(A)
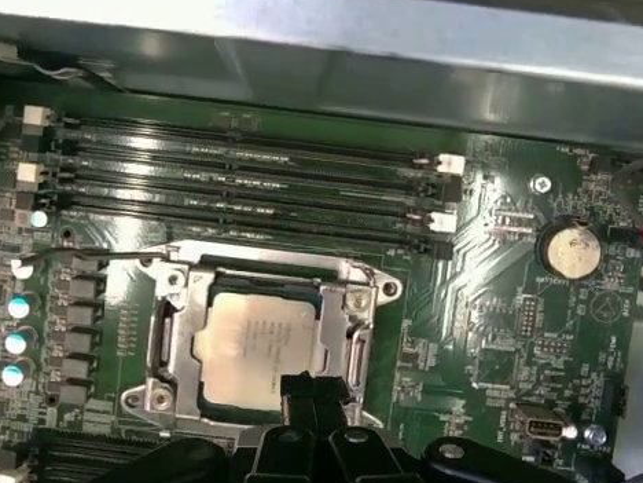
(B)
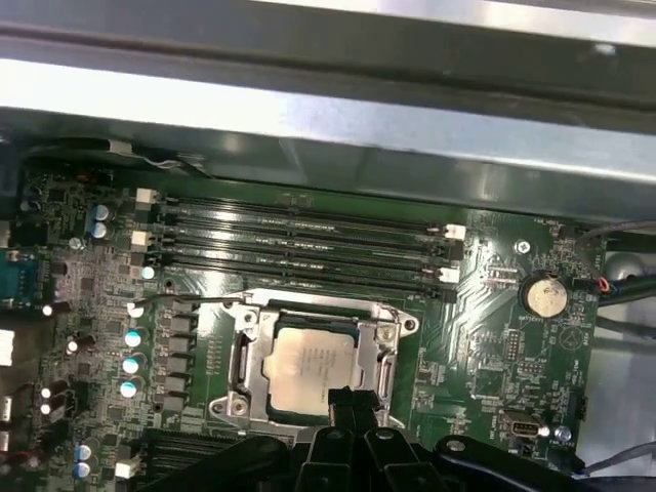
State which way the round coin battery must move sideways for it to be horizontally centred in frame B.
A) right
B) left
B)
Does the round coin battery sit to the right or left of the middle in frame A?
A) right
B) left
A)
